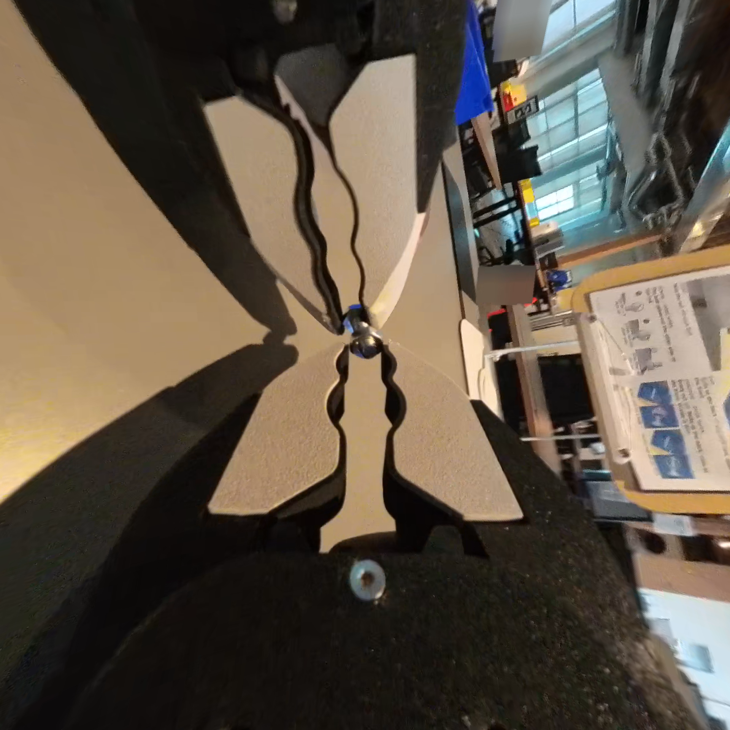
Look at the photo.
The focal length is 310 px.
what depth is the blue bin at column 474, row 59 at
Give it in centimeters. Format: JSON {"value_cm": 32.0}
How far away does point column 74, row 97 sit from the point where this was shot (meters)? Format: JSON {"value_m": 0.110}
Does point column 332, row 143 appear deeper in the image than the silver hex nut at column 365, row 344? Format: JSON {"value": false}
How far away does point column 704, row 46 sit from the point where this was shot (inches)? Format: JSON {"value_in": 161.6}
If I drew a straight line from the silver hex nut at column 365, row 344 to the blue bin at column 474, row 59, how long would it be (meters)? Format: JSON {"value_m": 0.382}
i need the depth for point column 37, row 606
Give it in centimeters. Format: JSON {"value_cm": 8.3}
